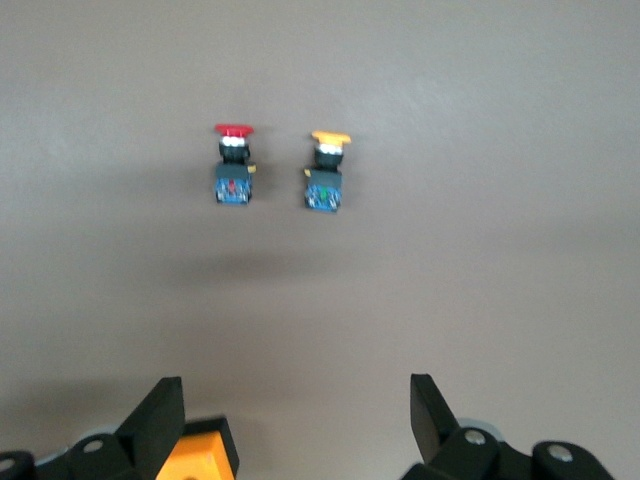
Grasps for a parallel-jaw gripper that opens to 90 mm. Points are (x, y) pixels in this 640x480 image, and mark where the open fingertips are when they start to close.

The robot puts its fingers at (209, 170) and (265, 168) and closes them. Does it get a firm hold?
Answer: Yes

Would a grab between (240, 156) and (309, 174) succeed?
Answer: No

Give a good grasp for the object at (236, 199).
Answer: [[211, 163], [267, 166]]

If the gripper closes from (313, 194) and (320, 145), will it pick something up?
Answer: No

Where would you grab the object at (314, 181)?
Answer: [[295, 167], [352, 174]]

